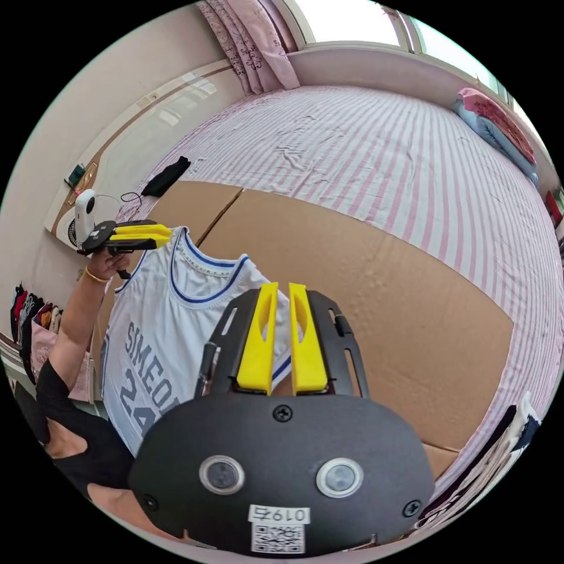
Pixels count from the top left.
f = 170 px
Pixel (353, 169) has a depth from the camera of 13.4 inches.
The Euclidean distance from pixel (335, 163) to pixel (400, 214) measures 9.3 inches.
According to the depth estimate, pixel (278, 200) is 12.9 inches from the camera.
